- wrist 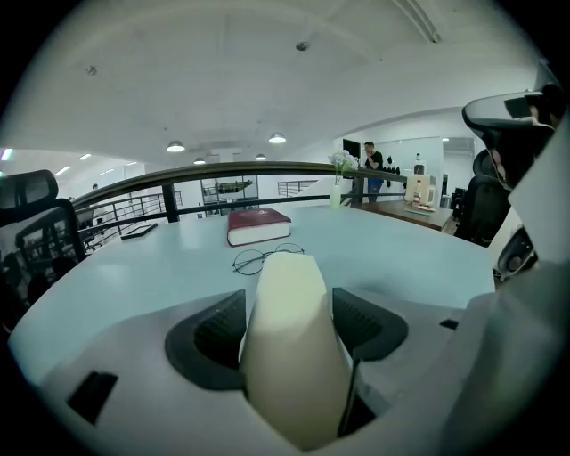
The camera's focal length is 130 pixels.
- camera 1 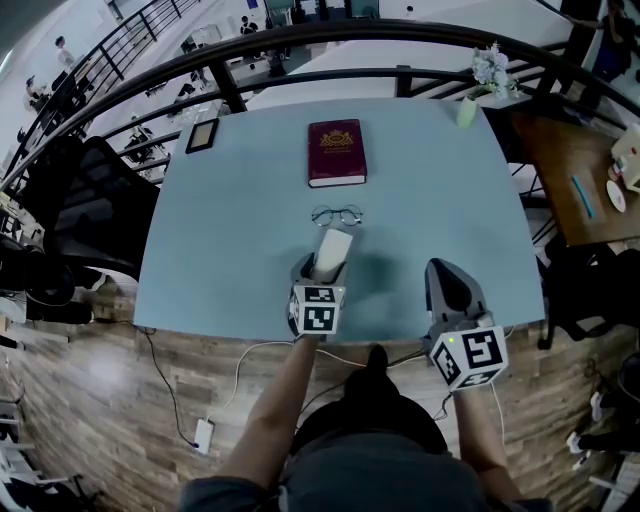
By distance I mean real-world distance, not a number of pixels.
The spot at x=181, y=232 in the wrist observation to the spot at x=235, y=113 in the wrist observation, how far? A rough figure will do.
About 4.4m.
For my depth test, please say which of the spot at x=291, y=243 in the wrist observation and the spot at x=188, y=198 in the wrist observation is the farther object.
The spot at x=188, y=198 in the wrist observation is more distant.
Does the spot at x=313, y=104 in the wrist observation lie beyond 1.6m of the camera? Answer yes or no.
Yes
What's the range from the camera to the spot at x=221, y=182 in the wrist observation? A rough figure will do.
It's roughly 6.1m from the lens.
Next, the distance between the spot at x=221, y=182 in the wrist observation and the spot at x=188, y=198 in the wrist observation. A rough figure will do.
Around 1.8m, point to point.
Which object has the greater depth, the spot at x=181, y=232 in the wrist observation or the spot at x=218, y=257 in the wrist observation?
The spot at x=181, y=232 in the wrist observation is deeper.
